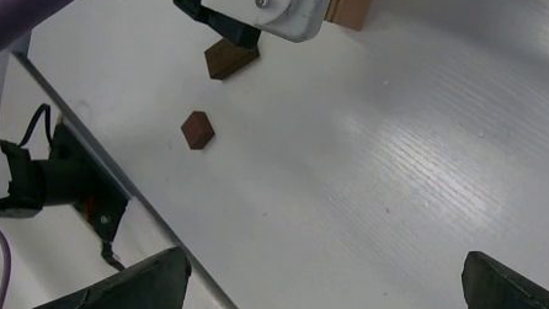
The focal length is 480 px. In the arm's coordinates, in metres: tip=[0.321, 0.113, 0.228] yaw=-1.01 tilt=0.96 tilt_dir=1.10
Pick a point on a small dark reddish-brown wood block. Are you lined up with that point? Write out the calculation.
Small dark reddish-brown wood block: at (198, 131)
Going straight down, the gripper lands at: (528, 203)
Gap right in the image: about -0.326 m
Gap up in the image: about 0.056 m
Image right, in the arm's axes = (cos(yaw), sin(yaw)) = (cos(-1.01), sin(-1.01)) = (0.532, -0.847)
Image up, in the arm's axes = (-sin(yaw), cos(yaw)) = (0.847, 0.532)
Move = gap right * image right + gap up * image up = -0.326 * (0.532, -0.847) + 0.056 * (0.847, 0.532) = (-0.126, 0.306) m
New position = tip + move = (0.321, 0.113) + (-0.126, 0.306) = (0.195, 0.419) m
Length of the move = sqrt((-0.126)^2 + 0.306^2) = 0.331 m
Lined up (within 0.02 m)? 0.331 >= 0.02, so no
